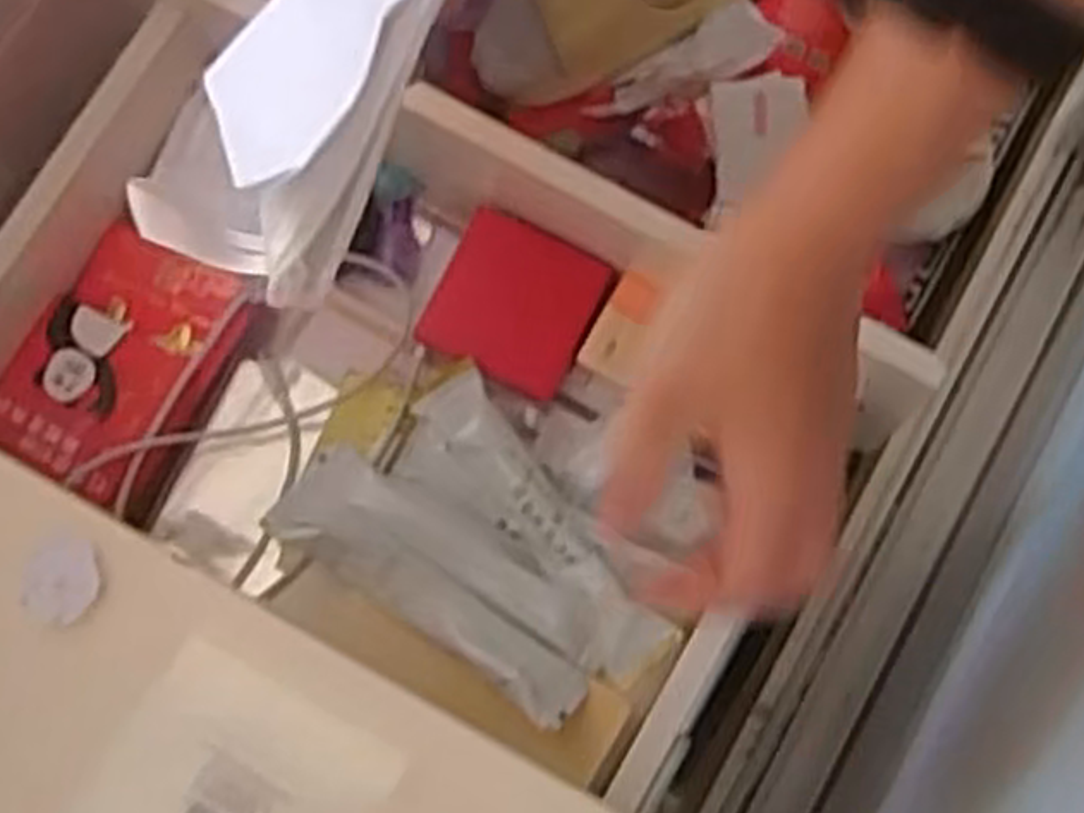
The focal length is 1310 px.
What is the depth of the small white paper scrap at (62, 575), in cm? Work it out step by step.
Endpoints: (62, 532), (62, 629)
True size ~ 3.7 cm
Size in the image = 629 - 532 = 97 px
Depth = focal length * true size / size in the image = 1310 * 3.7 / 97 = 50.0 cm
